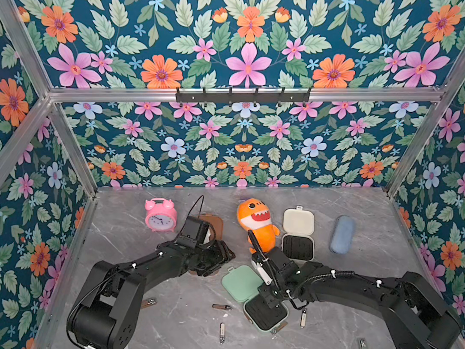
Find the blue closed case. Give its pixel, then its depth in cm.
(344, 228), 108.8 cm
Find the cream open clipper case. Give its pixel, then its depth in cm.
(298, 223), 111.3 cm
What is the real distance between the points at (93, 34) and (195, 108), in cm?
33.5
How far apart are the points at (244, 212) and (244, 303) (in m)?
0.293
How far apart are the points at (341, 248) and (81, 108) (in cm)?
94.8
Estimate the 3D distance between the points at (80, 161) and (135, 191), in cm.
22.4
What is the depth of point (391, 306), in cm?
47.8
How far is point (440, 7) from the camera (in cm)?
78.7
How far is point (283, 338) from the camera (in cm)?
86.7
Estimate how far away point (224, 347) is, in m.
0.858
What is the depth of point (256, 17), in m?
0.798
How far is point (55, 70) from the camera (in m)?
0.903
